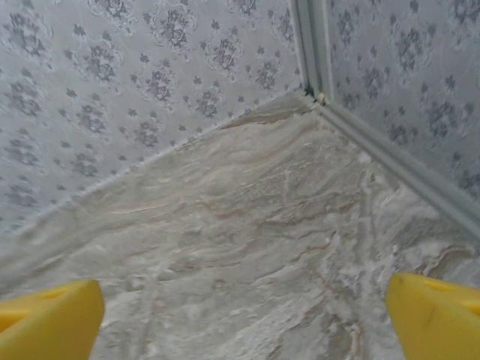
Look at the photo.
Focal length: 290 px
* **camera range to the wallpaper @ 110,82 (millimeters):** 429
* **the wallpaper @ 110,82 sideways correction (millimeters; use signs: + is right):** -192
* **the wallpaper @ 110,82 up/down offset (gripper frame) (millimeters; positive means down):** -19
